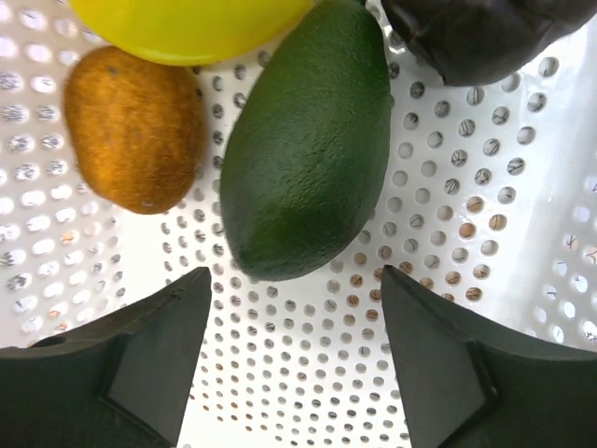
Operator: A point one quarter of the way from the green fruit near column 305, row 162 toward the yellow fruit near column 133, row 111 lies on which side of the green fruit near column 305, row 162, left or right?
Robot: left
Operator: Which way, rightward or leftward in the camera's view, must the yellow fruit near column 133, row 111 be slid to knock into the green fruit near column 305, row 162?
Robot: rightward
